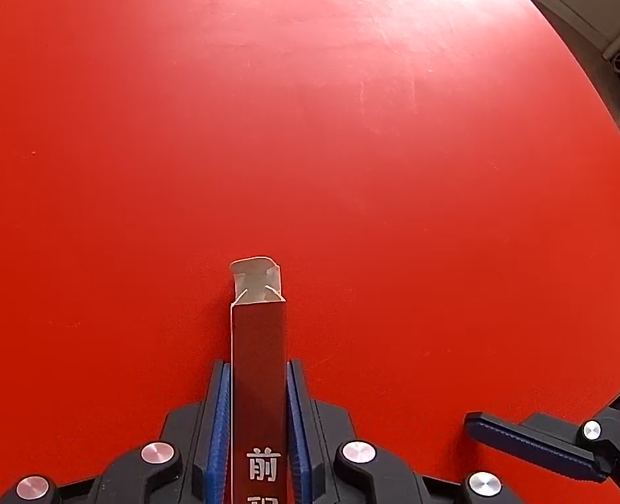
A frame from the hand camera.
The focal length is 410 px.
The estimated depth of the spot at [505, 286] from the camera is 16.6 centimeters.
In this image, the depth of the spot at [205, 475] is roughly 7.2 centimeters.
The camera sees the spot at [399, 50] at a depth of 20.4 centimeters.
The distance of the spot at [399, 50] from the spot at [294, 311] is about 15.8 centimeters.
The picture puts the spot at [272, 479] at a depth of 10.1 centimeters.
From the viewpoint of this photo, the spot at [294, 311] is 13.7 centimeters away.
The camera is separated from the spot at [141, 287] by 12.6 centimeters.
From the viewpoint of this photo, the spot at [349, 340] is 13.9 centimeters away.
